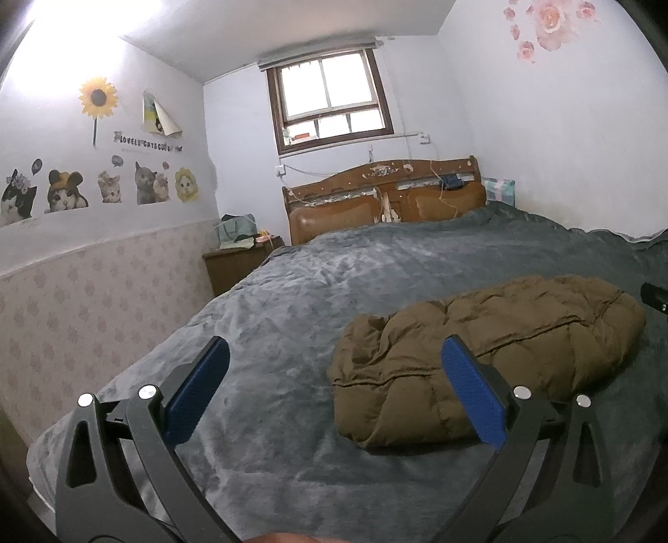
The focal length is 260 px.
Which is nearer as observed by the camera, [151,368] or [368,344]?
[368,344]

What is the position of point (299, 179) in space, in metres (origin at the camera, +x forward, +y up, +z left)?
(2.325, 0.827, 0.326)

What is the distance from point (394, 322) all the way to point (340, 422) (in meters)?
0.188

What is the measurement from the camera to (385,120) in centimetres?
209.5

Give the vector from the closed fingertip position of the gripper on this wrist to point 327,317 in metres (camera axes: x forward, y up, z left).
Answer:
(0.518, -0.094, 0.017)

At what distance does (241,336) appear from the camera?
1.917 ft

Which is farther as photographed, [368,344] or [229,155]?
[229,155]

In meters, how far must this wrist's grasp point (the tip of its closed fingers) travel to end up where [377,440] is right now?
0.180

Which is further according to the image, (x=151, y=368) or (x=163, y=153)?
(x=163, y=153)

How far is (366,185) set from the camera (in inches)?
86.46

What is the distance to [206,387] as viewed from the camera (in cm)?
8.4

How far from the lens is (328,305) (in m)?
0.727

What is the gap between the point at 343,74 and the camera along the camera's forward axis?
2.129 metres

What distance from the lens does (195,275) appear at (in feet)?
6.541

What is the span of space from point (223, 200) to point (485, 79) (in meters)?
2.738

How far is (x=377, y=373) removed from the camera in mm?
288

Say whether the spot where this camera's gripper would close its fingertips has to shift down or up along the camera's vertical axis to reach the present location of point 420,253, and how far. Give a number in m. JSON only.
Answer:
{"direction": "up", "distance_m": 0.101}

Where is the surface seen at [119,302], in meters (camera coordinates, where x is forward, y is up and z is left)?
(1.119, -0.210, 1.268)

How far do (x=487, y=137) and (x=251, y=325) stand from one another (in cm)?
223.0

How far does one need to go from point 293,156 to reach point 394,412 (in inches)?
95.94

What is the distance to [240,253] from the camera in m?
2.058

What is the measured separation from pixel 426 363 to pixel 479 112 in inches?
91.43

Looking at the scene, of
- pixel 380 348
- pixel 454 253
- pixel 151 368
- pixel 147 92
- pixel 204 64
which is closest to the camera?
pixel 380 348

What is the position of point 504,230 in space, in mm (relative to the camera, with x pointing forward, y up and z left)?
(1245, 211, -985)

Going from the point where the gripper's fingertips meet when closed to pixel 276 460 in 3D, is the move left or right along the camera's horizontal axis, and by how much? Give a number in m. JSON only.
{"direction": "left", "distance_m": 0.069}

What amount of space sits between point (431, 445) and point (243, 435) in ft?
0.791

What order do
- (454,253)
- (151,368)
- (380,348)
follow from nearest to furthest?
(380,348) < (151,368) < (454,253)
